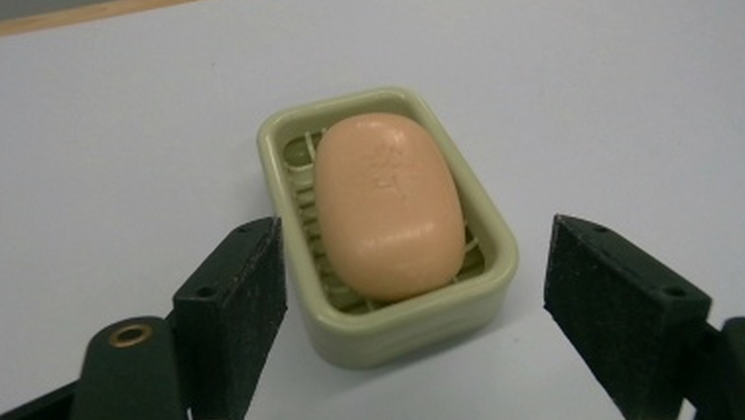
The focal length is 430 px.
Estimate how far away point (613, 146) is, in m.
0.236
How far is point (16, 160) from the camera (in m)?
0.232
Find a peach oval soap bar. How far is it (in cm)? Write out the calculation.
Location: (389, 204)
Endpoints: (318, 223), (455, 188)
Size in pixels = √((455 − 318)² + (223 − 188)²) = 141 px
Real size ≈ 5.6 cm
Distance from the camera = focal length × real size ÷ size in pixels = 430 × 5.6 ÷ 141 = 17.1 cm
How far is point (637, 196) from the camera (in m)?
0.216
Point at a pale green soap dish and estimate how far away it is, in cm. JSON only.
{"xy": [397, 326], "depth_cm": 14.8}
